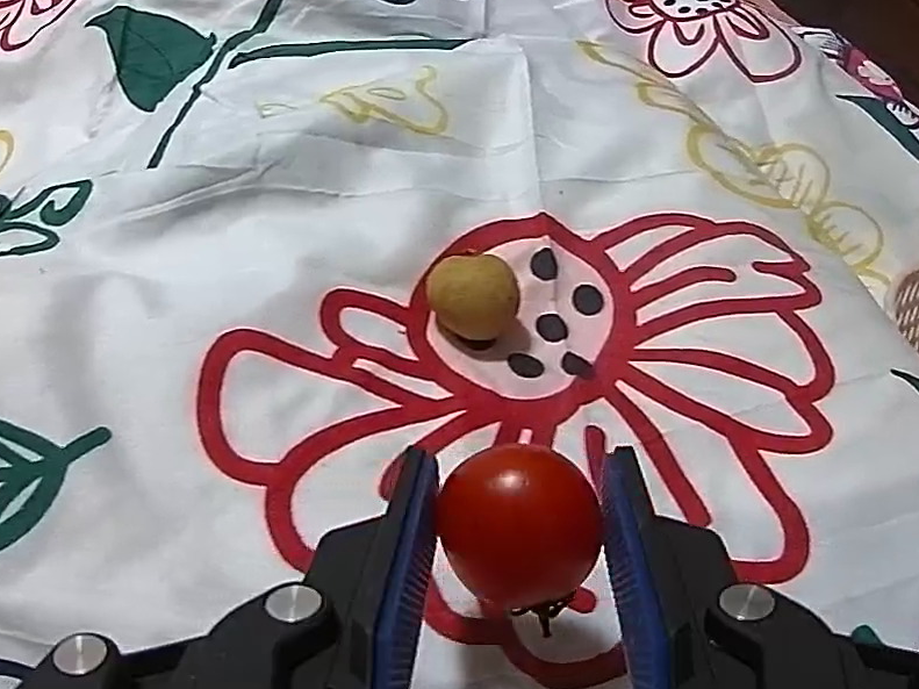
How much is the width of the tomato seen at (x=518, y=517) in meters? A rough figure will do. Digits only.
0.03
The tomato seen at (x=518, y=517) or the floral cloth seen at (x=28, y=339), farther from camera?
floral cloth
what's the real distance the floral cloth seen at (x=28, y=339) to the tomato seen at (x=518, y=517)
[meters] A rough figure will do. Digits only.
0.14
